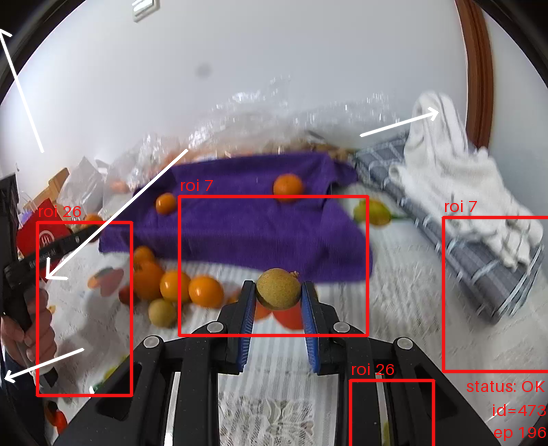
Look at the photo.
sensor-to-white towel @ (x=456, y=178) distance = 173 millimeters
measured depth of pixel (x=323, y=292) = 181 millimeters
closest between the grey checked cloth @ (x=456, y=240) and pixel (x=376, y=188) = The grey checked cloth @ (x=456, y=240)
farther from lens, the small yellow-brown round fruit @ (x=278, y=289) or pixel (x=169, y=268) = Pixel (x=169, y=268)
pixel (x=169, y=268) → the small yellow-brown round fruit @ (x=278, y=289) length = 175 millimeters
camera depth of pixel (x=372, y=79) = 326 millimeters
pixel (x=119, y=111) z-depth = 415 millimeters
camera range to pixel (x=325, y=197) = 250 millimeters
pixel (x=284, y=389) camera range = 122 millimeters
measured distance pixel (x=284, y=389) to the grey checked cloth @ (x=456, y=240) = 211 millimeters
